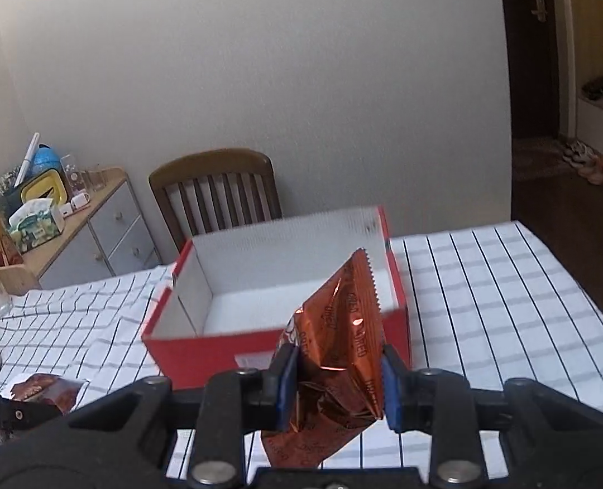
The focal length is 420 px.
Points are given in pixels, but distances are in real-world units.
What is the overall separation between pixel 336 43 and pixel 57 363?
3.429ft

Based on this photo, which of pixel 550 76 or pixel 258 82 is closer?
pixel 258 82

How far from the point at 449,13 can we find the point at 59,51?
4.000 feet

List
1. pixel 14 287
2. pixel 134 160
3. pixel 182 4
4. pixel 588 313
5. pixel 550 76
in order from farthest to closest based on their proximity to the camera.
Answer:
pixel 550 76 → pixel 134 160 → pixel 182 4 → pixel 14 287 → pixel 588 313

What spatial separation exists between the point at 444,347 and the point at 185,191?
42.53 inches

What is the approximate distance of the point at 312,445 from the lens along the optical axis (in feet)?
0.422

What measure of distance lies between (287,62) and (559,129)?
8.244 feet

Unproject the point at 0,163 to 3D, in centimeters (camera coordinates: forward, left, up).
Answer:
(106.8, 98.2, 26.7)

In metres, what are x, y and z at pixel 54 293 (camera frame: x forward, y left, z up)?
(0.763, 0.524, -0.098)

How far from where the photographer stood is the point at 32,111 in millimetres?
1184

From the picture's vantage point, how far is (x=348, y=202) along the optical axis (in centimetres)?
135.0

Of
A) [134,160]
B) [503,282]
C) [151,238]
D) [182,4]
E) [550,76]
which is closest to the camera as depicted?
[503,282]

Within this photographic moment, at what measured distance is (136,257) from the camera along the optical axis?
1287 millimetres

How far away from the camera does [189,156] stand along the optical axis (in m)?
1.248

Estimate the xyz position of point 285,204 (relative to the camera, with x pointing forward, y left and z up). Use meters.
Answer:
(1.363, 0.055, 0.132)

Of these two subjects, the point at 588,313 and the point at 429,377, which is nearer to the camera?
the point at 429,377

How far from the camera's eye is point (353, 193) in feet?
4.376

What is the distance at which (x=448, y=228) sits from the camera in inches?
54.68

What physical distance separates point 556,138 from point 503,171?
6.228 ft

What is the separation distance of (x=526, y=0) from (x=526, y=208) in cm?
154.9

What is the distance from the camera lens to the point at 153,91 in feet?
3.834

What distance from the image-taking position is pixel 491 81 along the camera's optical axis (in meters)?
1.115

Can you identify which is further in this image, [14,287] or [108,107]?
[108,107]
